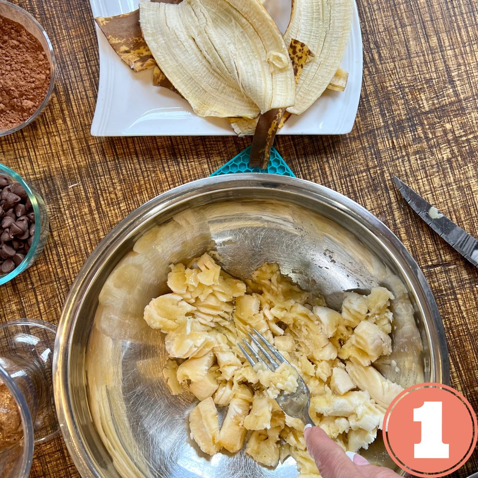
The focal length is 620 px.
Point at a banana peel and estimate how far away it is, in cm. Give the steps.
Position in the image: (277, 114)
Edges: (253, 166), (302, 43)
Size in the image = sqrt((302 - 253)^2 + (166 - 43)^2) = 132 px
True size: about 13.1 cm
Distance = focal length * true size / size in the image = 620 * 13.1 / 132 = 61.5 cm
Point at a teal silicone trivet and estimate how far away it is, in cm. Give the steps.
Position in the image: (245, 167)
Edges: (210, 175), (288, 166)
Size in the image = sqrt((288 - 210)^2 + (175 - 166)^2) = 79 px
True size: about 8.0 cm
Distance = focal length * true size / size in the image = 620 * 8.0 / 79 = 62.8 cm
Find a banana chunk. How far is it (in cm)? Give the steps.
Position in the image: (373, 384)
Edges: (346, 363), (393, 398)
Size in the image = sqrt((393 - 346)^2 + (398 - 363)^2) = 59 px
True size: about 5.5 cm
Distance = focal length * true size / size in the image = 620 * 5.5 / 59 = 57.8 cm
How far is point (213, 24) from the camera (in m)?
0.618
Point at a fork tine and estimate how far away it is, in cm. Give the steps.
Position in the image: (271, 348)
Edges: (253, 328), (286, 363)
Size in the image = sqrt((286 - 253)^2 + (363 - 328)^2) = 48 px
True size: about 4.7 cm
Distance = focal length * true size / size in the image = 620 * 4.7 / 48 = 60.7 cm
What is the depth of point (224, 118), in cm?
62.0
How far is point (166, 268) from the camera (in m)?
0.610
